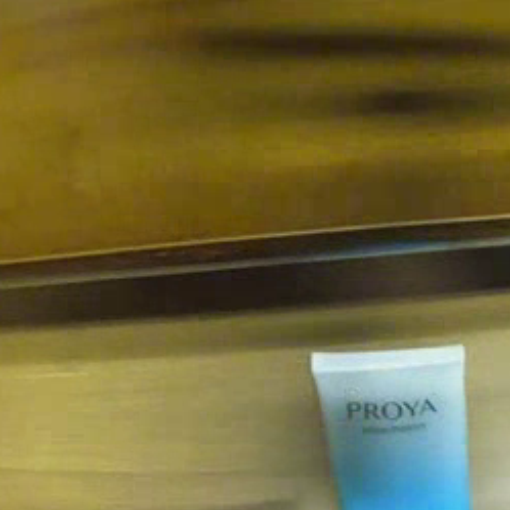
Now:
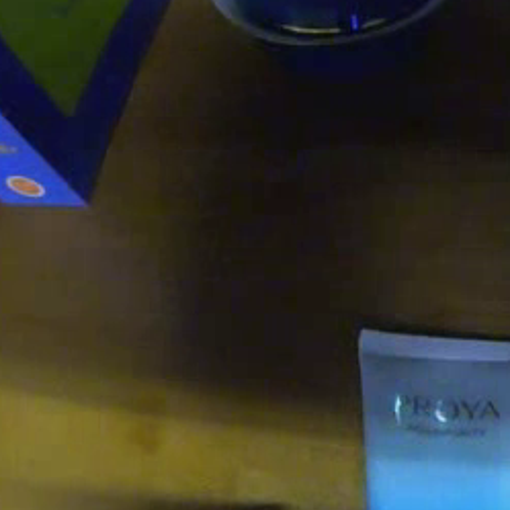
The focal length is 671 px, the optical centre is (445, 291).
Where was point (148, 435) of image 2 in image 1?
out of view
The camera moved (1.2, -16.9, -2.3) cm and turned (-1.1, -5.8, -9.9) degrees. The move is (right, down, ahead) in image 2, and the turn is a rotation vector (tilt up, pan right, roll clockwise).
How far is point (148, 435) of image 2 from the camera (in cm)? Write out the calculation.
Match in image 1: out of view, so can't triangulate
Estimated depth ≈ 17.1 cm
